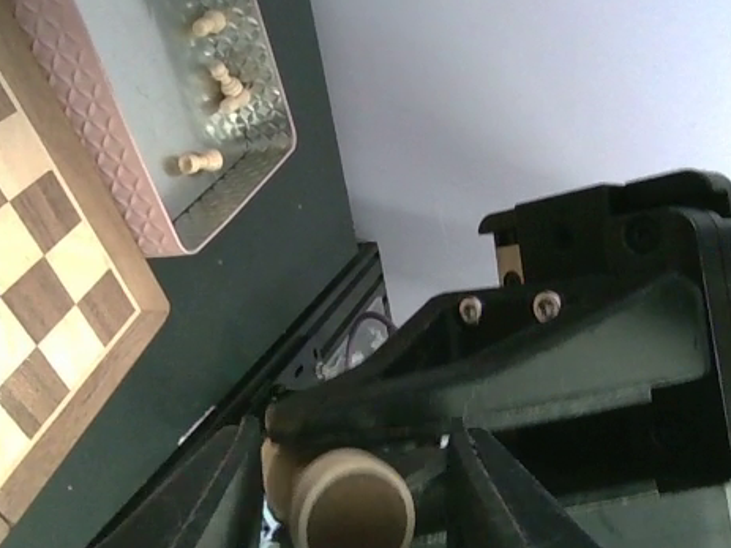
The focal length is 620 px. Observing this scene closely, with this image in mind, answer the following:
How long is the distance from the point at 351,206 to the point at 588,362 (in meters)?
0.666

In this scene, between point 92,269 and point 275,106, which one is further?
point 275,106

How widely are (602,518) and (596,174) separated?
0.605 metres

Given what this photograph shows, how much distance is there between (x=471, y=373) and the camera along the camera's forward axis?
10.4 centimetres

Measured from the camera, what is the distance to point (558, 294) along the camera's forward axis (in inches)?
5.20

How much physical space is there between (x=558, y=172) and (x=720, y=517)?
0.594 metres

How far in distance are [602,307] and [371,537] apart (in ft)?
0.192

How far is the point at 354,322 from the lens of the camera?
68.4 centimetres

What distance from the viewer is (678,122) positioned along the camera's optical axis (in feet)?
2.004

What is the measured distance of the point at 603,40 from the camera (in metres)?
0.599

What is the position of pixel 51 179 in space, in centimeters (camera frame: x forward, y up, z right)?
(29.4, 4.6, -15.3)

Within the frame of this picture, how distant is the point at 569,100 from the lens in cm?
63.3

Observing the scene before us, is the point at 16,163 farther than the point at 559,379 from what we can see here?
Yes

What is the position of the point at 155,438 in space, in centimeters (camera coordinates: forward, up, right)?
(39.5, -10.4, -13.4)

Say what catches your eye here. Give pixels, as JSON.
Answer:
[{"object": "clear patterned tray", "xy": [130, 98]}]

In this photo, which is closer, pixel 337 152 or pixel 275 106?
pixel 275 106

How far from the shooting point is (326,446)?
0.313 ft

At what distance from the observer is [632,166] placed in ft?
2.108
